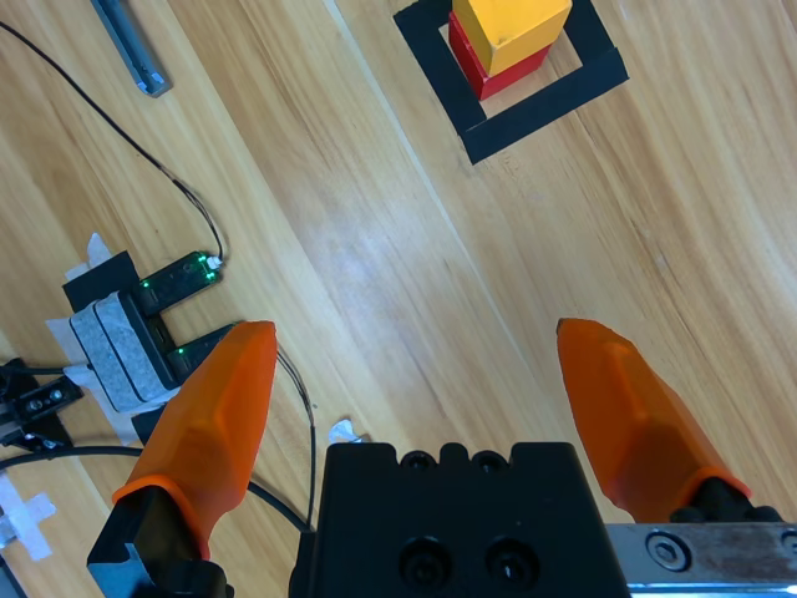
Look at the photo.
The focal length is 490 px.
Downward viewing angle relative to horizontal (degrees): 82
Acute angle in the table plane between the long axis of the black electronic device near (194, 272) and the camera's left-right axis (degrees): 25
